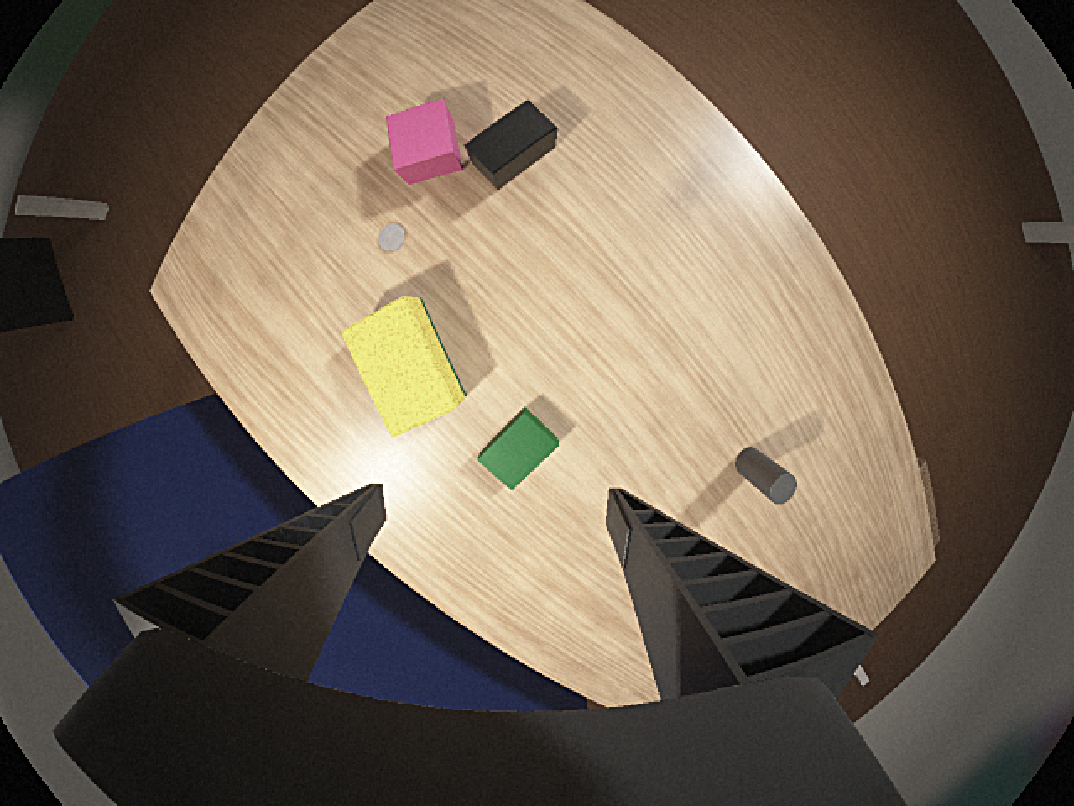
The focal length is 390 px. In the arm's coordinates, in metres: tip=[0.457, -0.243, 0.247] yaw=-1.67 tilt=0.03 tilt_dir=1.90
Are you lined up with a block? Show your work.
Block: pixel (517, 449)
Where the gripper would land: (518, 393)
Gap right in the picture ≈ 0.001 m
Gap up in the picture ≈ -0.038 m
Picture right, in the arm's axes = (cos(yaw), sin(yaw)) = (cos(-1.67), sin(-1.67)) = (-0.099, -0.995)
Picture up, in the arm's axes = (-sin(yaw), cos(yaw)) = (0.995, -0.099)
Move = gap right × picture right + gap up × picture up = 0.001 × (-0.099, -0.995) + (-0.038) × (0.995, -0.099) = (-0.038, 0.003) m
Target = tip + move = (0.457, -0.243) + (-0.038, 0.003) = (0.419, -0.240) m
Length of the move = √((-0.038)² + 0.003²) = 0.038 m
Lined up (within 0.02 m)? 0.038 ≥ 0.02, so no
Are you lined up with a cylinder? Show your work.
Cylinder: pixel (766, 476)
Where the gripper would land: (518, 393)
Gap right in the picture ≈ 0.197 m
Gap up in the picture ≈ -0.051 m
Picture right, in the arm's axes = (cos(yaw), sin(yaw)) = (cos(-1.67), sin(-1.67)) = (-0.099, -0.995)
Picture up, in the arm's axes = (-sin(yaw), cos(yaw)) = (0.995, -0.099)
Move = gap right × picture right + gap up × picture up = 0.197 × (-0.099, -0.995) + (-0.051) × (0.995, -0.099) = (-0.070, -0.191) m
Target = tip + move = (0.457, -0.243) + (-0.070, -0.191) = (0.387, -0.434) m
Length of the move = √((-0.070)² + (-0.191)²) = 0.203 m
Lined up (within 0.02 m)? 0.203 ≥ 0.02, so no
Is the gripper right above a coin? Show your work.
Coin: pixel (391, 237)
Where the gripper would land: (518, 393)
Gap right in the picture ≈ -0.102 m
Gap up in the picture ≈ 0.125 m
Picture right, in the arm's axes = (cos(yaw), sin(yaw)) = (cos(-1.67), sin(-1.67)) = (-0.099, -0.995)
Picture up, in the arm's axes = (-sin(yaw), cos(yaw)) = (0.995, -0.099)
Move = gap right × picture right + gap up × picture up = -0.102 × (-0.099, -0.995) + 0.125 × (0.995, -0.099) = (0.134, 0.089) m
Target = tip + move = (0.457, -0.243) + (0.134, 0.089) = (0.591, -0.154) m
Length of the move = √(0.134² + 0.089²) = 0.161 m
Lined up (within 0.02 m)? 0.161 ≥ 0.02, so no
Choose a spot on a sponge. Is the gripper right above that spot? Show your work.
Sponge: pixel (405, 365)
Where the gripper would land: (518, 393)
Gap right in the picture ≈ -0.077 m
Gap up in the picture ≈ 0.027 m
Picture right, in the arm's axes = (cos(yaw), sin(yaw)) = (cos(-1.67), sin(-1.67)) = (-0.099, -0.995)
Picture up, in the arm's axes = (-sin(yaw), cos(yaw)) = (0.995, -0.099)
Move = gap right × picture right + gap up × picture up = -0.077 × (-0.099, -0.995) + 0.027 × (0.995, -0.099) = (0.034, 0.074) m
Target = tip + move = (0.457, -0.243) + (0.034, 0.074) = (0.491, -0.169) m
Length of the move = √(0.034² + 0.074²) = 0.081 m
Lined up (within 0.02 m)? 0.081 ≥ 0.02, so no
